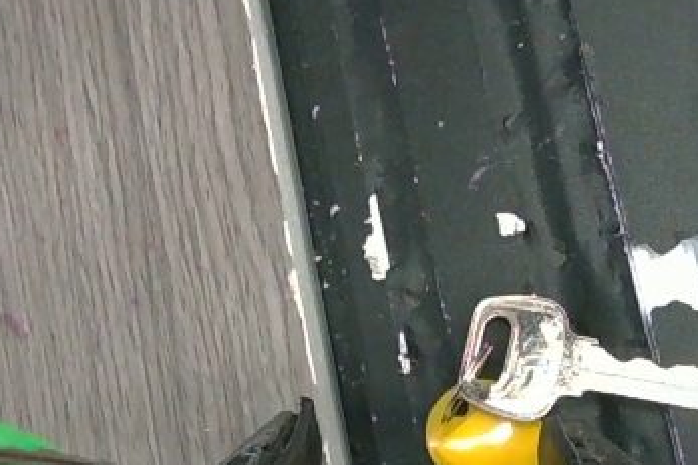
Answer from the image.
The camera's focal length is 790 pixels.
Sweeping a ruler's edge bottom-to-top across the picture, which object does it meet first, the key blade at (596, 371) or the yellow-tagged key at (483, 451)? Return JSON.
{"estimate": "the yellow-tagged key"}
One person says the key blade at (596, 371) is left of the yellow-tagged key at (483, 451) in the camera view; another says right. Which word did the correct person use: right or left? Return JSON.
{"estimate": "right"}
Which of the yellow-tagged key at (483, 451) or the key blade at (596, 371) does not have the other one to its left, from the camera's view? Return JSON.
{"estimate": "the yellow-tagged key"}
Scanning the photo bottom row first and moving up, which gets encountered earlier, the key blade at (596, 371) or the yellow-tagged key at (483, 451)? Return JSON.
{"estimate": "the yellow-tagged key"}
